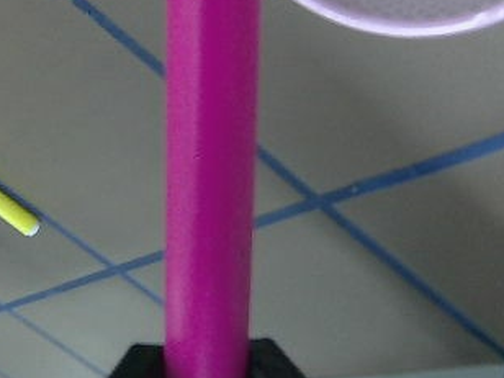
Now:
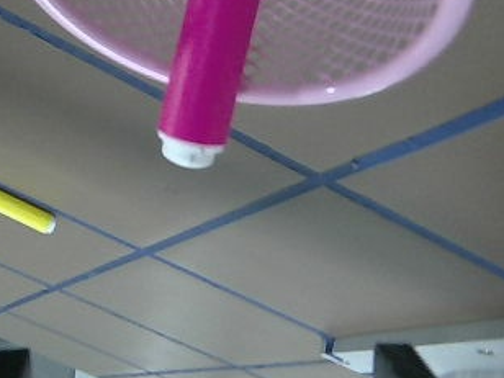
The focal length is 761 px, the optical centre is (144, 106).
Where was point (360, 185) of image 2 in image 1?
[353, 211]
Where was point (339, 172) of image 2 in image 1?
[337, 195]
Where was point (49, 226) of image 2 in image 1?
[32, 230]
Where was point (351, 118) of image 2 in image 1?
[365, 140]
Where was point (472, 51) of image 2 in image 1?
[488, 85]
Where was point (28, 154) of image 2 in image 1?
[39, 148]
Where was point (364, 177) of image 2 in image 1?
[358, 203]
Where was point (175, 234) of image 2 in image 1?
[156, 252]
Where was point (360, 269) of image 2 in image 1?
[326, 304]
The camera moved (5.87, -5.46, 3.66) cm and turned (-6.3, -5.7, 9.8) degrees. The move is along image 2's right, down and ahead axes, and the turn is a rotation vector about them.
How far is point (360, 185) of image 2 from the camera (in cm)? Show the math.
Same point in image 1: (353, 211)
Lens distortion: small
Corrected for the turn = (353, 211) rotated by (6.3, 5.7, -9.8) degrees = (443, 85)
Parallax in y = 85 - 185 = -100 px
Pixels from centre = 85 - 106 = -21 px
Depth = (focal length * move down - pixels from centre * move ahead) / parallax = (761 * (-5.46) - (-21) * 3.66) / (-100) = (-4155.06 - (-76.86)) / (-100) = -4078.2 / (-100) = 40.8 cm
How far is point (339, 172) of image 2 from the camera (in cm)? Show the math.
Same point in image 1: (337, 195)
Lens distortion: small
Corrected for the turn = (337, 195) rotated by (6.3, 5.7, -9.8) degrees = (424, 71)
Parallax in y = 71 - 172 = -101 px
Pixels from centre = 71 - 106 = -35 px
Depth = (focal length * move down - pixels from centre * move ahead) / parallax = (761 * (-5.46) - (-35) * 3.66) / (-101) = (-4155.06 - (-128.1)) / (-101) = -4026.96 / (-101) = 39.9 cm
